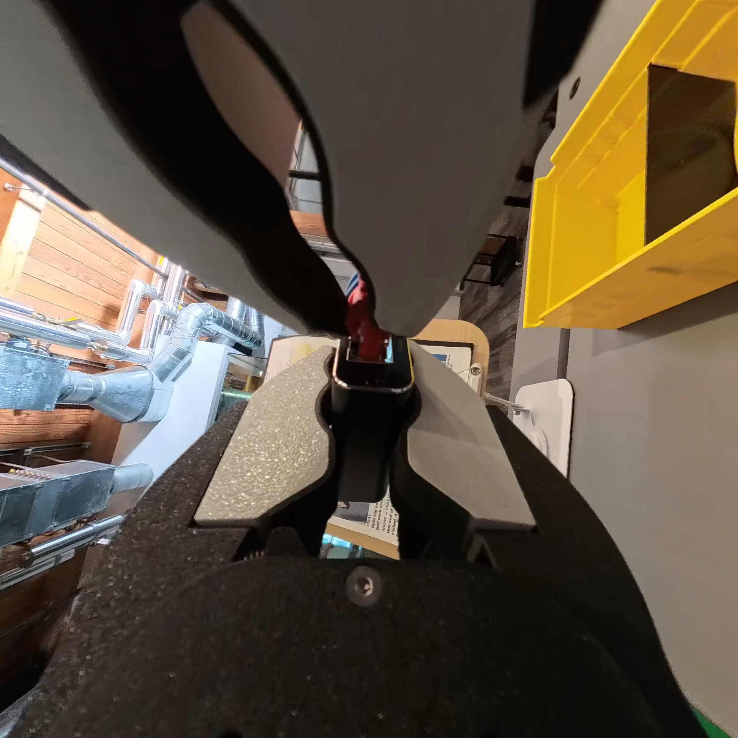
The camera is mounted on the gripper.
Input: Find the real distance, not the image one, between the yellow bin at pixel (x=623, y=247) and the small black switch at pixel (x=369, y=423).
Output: Looks like 447 millimeters.
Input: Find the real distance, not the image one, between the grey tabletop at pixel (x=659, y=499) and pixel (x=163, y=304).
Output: Looks like 3096 millimeters.
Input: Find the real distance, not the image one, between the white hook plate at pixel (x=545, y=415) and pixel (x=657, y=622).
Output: Looks like 257 millimeters.
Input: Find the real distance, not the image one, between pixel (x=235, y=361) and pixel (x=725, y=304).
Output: Looks like 3297 millimeters.
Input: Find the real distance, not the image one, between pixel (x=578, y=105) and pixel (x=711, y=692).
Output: Looks like 841 millimeters.
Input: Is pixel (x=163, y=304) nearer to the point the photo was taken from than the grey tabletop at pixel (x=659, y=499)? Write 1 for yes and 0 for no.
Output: 0
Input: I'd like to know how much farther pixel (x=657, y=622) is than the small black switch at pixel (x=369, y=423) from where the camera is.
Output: Approximately 171 millimeters.
